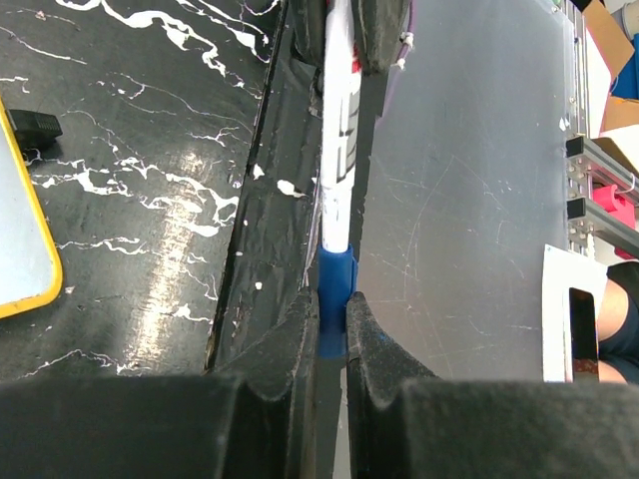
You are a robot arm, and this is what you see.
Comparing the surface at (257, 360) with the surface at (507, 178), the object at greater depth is the surface at (507, 178).
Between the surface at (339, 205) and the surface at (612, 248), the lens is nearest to the surface at (339, 205).
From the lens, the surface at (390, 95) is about 19 inches away.
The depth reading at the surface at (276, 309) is 14 inches.
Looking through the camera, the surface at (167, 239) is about 13 inches away.
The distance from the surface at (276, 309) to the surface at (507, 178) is 15 inches.
